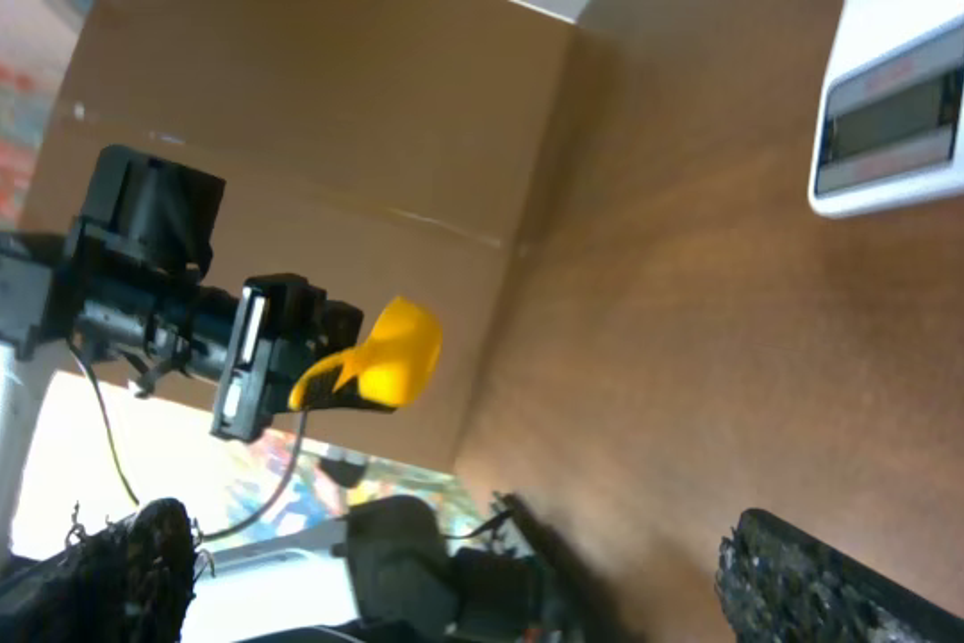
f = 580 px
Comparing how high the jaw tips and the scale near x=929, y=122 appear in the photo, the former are lower.
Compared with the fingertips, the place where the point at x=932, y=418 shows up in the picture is higher.
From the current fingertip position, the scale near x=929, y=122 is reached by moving 0.171 m right, 0.050 m up and 0.154 m forward.
